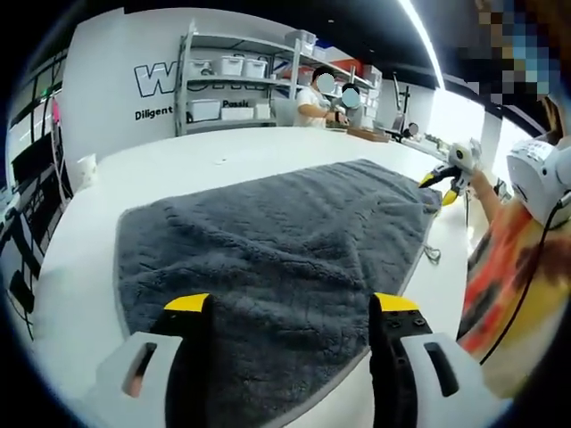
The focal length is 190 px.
> Looking from the camera, how much further away is point (319, 159) than the grey fluffy towel seen at (268, 241)? Use a full sentence.
The offset in depth of point (319, 159) relative to the grey fluffy towel seen at (268, 241) is 34.9 cm.
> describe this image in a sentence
A gripper's two yellow-tipped fingers are over a dark grey fluffy towel spread on a white table, with shelves and people in the background.
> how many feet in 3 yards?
9 feet
> Would you say point (254, 187) sits under 59 cm away from the camera? True or false?
True.
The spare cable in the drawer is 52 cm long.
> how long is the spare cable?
52 cm
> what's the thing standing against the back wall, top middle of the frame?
metal shelving unit with bins
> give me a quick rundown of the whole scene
It's a fisheye view of an indoor workspace with a grey towel laid out on a big white table and yellow-tipped gripper fingers at the bottom edge. Someone in colourful clothing is on the right next to another yellow-tipped gripper. Behind the table there are storage shelves with bins, a wall with lettering and a couple of people.
